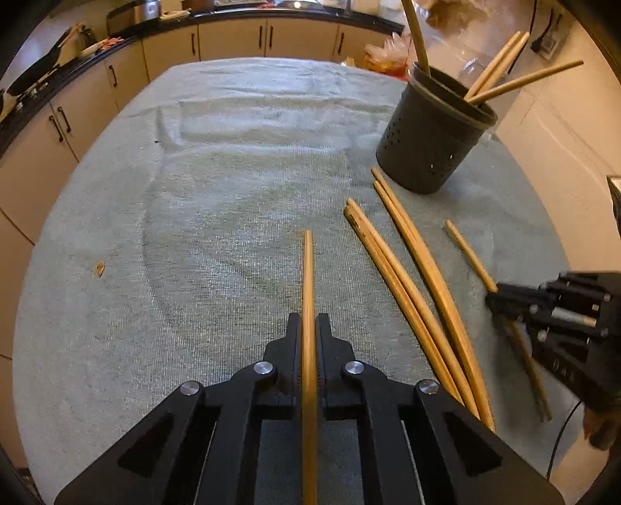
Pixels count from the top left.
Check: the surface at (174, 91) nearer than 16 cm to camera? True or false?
False

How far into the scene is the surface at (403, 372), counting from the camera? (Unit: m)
0.123 m

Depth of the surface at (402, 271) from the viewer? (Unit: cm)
15.0 cm

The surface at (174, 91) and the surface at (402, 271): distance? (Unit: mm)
372 mm

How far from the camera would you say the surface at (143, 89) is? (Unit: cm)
24.7 cm

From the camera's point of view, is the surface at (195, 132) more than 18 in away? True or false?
False

